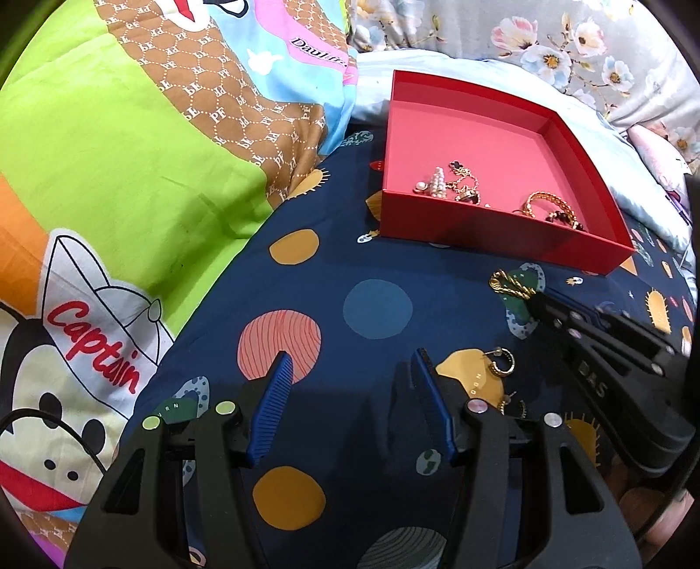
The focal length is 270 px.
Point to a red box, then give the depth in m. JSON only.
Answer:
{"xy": [495, 228], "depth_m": 0.162}

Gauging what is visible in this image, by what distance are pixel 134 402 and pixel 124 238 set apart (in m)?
0.104

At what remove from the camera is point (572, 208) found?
0.699 ft

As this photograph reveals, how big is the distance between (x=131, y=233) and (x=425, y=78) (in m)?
0.348

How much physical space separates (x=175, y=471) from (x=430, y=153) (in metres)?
0.298

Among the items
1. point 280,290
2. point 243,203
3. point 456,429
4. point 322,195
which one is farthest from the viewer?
point 322,195

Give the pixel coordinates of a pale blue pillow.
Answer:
(604,145)

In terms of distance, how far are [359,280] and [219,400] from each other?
11.1 centimetres

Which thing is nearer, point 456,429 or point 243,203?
point 456,429

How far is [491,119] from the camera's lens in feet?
0.920

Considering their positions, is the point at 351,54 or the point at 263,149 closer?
the point at 263,149

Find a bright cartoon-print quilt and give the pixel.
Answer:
(110,175)

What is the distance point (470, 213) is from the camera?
15.6cm

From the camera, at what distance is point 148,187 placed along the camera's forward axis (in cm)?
11.8

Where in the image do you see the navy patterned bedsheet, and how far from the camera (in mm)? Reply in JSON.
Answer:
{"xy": [359, 263], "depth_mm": 179}

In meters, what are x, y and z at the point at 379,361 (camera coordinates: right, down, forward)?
(0.015, 0.041, 0.138)

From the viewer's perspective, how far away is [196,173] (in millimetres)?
149

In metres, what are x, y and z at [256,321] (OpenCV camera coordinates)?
(-0.055, 0.022, 0.151)

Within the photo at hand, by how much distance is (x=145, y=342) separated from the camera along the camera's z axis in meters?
0.136

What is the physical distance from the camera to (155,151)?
0.405 feet

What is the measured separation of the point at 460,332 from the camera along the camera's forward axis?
14.8 centimetres
